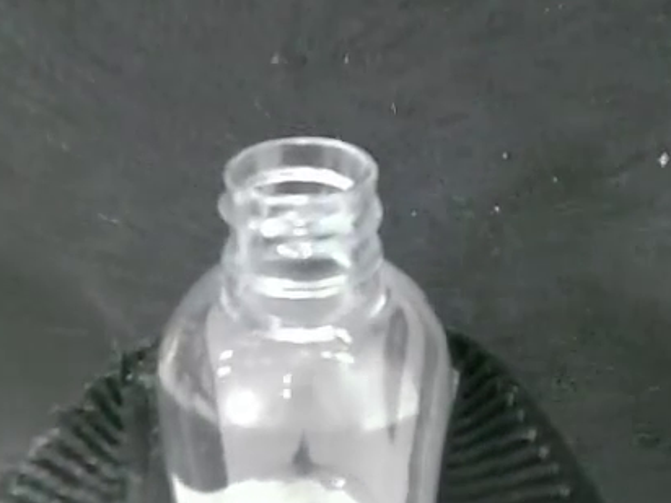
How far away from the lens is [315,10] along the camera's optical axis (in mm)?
139

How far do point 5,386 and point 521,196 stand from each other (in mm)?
142

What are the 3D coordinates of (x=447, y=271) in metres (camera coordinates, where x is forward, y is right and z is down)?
(0.161, 0.024, 0.004)

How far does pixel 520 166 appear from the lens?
149 mm

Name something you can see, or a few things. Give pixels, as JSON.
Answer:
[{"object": "clear plastic bottle", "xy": [298, 290]}]

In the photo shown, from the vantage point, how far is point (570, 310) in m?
0.162

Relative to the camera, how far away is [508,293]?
0.531 feet

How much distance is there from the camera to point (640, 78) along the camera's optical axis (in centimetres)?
13.8

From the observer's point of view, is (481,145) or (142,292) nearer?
(481,145)

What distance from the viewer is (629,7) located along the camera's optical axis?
0.133 m

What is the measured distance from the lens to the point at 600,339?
164 millimetres

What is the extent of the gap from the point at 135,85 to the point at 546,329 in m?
0.102

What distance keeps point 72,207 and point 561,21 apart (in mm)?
108

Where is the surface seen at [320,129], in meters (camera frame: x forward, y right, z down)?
(0.150, -0.003, -0.025)

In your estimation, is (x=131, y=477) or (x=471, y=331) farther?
(x=471, y=331)

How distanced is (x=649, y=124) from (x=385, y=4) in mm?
53

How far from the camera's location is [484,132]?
14.6 centimetres
